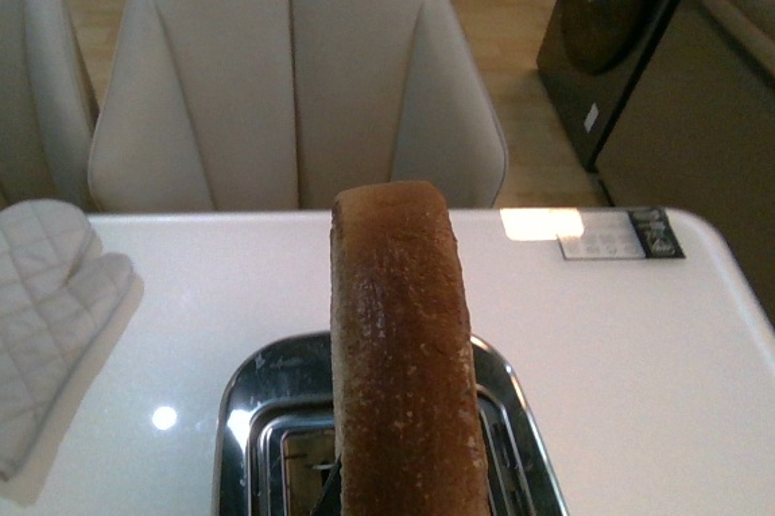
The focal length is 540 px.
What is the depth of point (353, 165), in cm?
71.3
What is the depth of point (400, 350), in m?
0.070
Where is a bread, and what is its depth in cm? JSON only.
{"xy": [407, 430], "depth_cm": 6.6}
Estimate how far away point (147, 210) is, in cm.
63.2
